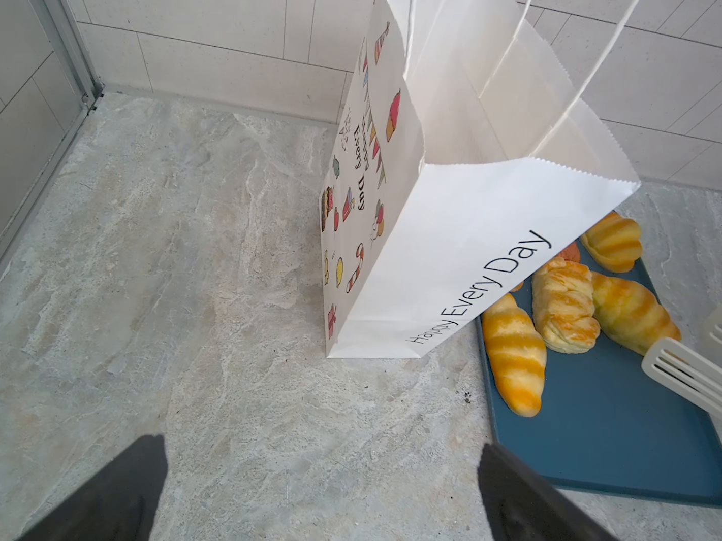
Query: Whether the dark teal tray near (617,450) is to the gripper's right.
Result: yes
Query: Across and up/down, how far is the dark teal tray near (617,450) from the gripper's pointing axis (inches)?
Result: right by 12.7, down by 10.1
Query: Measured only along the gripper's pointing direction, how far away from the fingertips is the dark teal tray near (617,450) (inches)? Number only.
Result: 7.0
